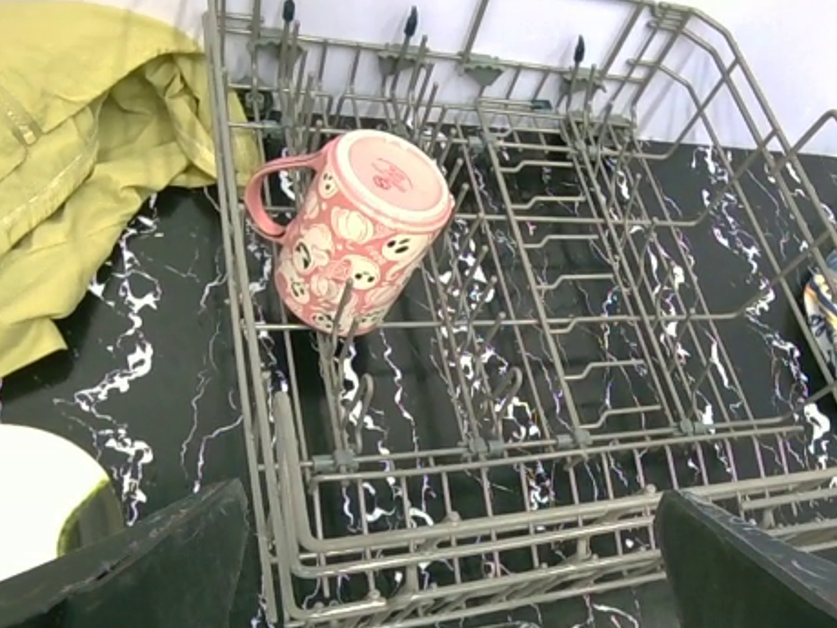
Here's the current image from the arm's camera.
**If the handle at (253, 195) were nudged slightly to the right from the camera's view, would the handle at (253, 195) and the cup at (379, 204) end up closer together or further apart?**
closer together

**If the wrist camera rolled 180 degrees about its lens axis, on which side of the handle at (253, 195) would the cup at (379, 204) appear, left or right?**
left

